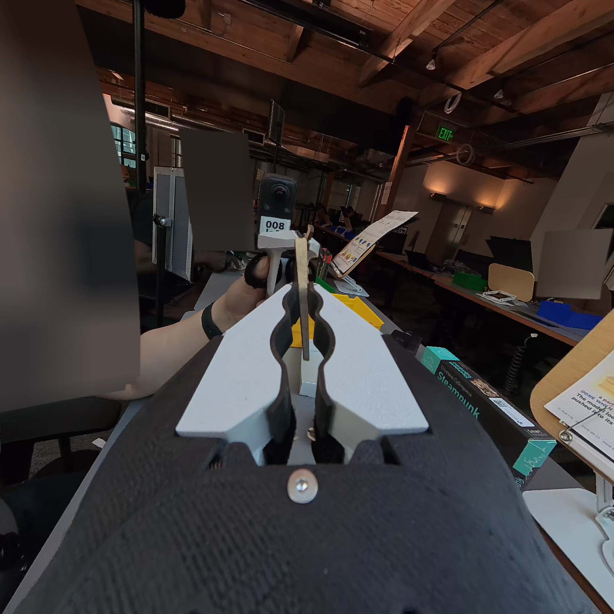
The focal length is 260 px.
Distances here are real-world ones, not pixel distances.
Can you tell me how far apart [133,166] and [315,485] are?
626.2cm

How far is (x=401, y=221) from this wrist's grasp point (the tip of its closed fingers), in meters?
1.216

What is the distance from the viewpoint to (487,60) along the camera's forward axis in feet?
11.157

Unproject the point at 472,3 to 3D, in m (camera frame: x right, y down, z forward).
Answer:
(1.792, -3.275, 2.784)

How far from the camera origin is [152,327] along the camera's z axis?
45.37 inches

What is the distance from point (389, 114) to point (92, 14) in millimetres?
4636

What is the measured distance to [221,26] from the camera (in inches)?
149.56

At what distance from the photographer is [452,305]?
2.395m

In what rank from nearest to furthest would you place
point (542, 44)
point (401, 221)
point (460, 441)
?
point (460, 441) < point (401, 221) < point (542, 44)

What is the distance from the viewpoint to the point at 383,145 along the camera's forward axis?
496.4cm

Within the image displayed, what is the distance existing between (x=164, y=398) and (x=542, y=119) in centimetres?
665.6

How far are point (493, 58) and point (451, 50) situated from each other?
0.572 m

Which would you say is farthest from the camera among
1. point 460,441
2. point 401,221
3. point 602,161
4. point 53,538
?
point 602,161

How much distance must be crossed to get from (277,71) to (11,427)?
5.420m

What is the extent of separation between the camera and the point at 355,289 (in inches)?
55.23

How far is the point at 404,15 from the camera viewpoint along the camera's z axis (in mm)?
3125

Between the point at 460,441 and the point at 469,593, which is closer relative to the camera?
the point at 469,593

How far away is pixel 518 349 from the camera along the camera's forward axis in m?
1.584

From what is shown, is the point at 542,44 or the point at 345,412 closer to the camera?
the point at 345,412

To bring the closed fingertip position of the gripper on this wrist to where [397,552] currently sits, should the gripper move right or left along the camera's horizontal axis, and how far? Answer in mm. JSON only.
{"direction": "right", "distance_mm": 16}

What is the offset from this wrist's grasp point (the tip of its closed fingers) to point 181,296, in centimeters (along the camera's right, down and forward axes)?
(-61.9, -4.0, 112.3)

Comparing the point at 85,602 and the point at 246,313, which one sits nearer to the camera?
the point at 85,602

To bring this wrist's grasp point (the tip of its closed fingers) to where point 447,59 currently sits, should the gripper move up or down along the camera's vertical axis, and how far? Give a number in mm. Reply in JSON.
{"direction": "up", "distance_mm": 3578}

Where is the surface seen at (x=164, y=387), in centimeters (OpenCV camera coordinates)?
(-4.2, 2.4, 7.6)

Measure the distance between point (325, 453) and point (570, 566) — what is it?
1.064 feet

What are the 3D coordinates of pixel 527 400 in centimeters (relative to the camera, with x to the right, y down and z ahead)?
(180.7, 76.8, 211.5)

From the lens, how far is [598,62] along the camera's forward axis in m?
3.184
